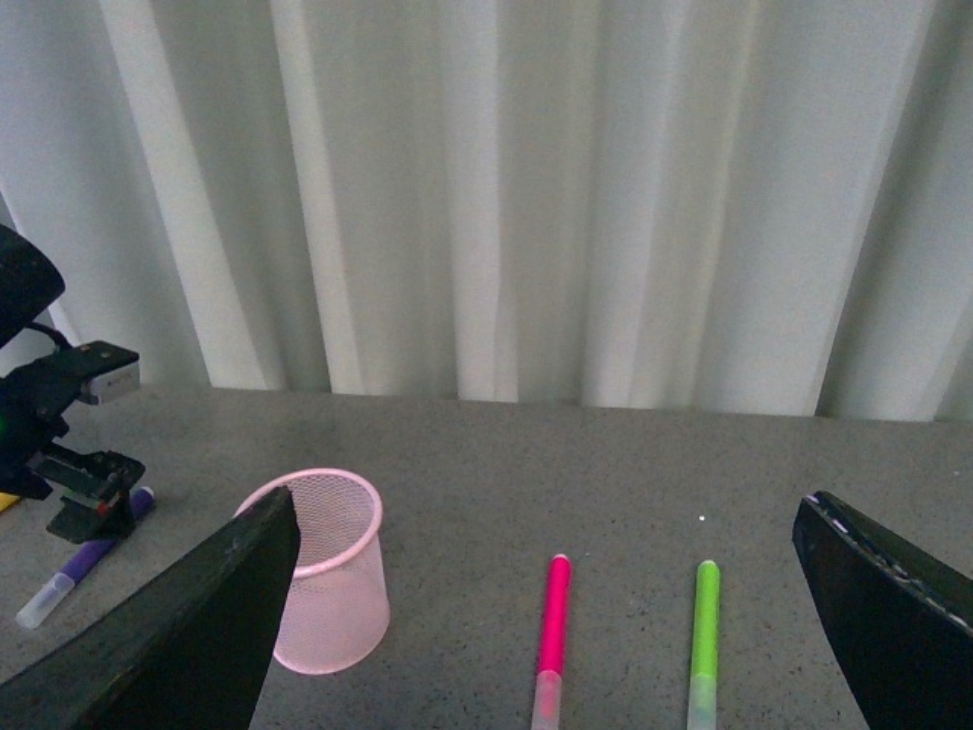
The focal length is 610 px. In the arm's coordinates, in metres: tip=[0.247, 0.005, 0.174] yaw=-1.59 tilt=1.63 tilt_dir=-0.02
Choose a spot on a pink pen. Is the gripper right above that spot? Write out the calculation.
Pink pen: pixel (558, 574)
Going straight down, the gripper lands: below the image
Offset right in the image ≈ 0.036 m
Offset up in the image ≈ 0.244 m
Image right, in the arm's axes = (cos(yaw), sin(yaw)) = (cos(-1.59), sin(-1.59)) = (-0.019, -1.000)
Image up, in the arm's axes = (-sin(yaw), cos(yaw)) = (1.000, -0.019)
Move = offset right × image right + offset up × image up = 0.036 × (-0.019, -1.000) + 0.244 × (1.000, -0.019) = (0.243, -0.041) m
Goal = tip + move = (0.247, 0.005) + (0.243, -0.041) = (0.490, -0.036) m
Length of the move = √(0.243² + (-0.041)²) = 0.246 m
Lined up (within 0.02 m)? 0.246 ≥ 0.02, so no
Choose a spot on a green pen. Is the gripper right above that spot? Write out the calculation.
Green pen: pixel (707, 612)
Going straight down, the gripper lands: below the image
Offset right in the image ≈ 0.132 m
Offset up in the image ≈ 0.208 m
Image right, in the arm's axes = (cos(yaw), sin(yaw)) = (cos(-1.59), sin(-1.59)) = (-0.019, -1.000)
Image up, in the arm's axes = (-sin(yaw), cos(yaw)) = (1.000, -0.019)
Move = offset right × image right + offset up × image up = 0.132 × (-0.019, -1.000) + 0.208 × (1.000, -0.019) = (0.205, -0.136) m
Goal = tip + move = (0.247, 0.005) + (0.205, -0.136) = (0.452, -0.131) m
Length of the move = √(0.205² + (-0.136)²) = 0.246 m
Lined up (within 0.02 m)? 0.246 ≥ 0.02, so no
